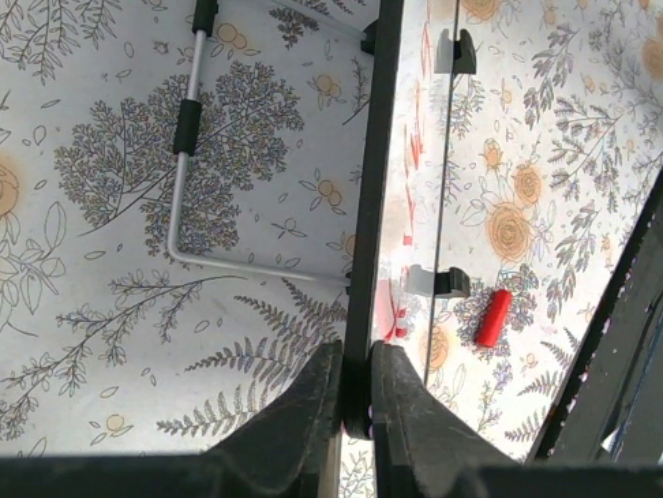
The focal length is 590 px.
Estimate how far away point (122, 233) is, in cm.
27.2
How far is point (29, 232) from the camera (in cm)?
25.1
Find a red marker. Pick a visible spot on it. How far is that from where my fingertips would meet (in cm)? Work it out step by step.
Where the fingertips would meet: at (363, 359), depth ≈ 14.9 cm
Red marker: at (487, 336), depth ≈ 38.5 cm
Ahead = object depth - fingertip depth = 38.5 - 14.9 = 23.6 cm
Right of the fingertips ≈ 7.8 cm
Down from the fingertips ≈ 1.5 cm
Total distance = √(ahead² + right² + down²) = √(23.6² + 7.8² + 1.5²) = 24.9 cm
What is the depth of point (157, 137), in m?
0.284
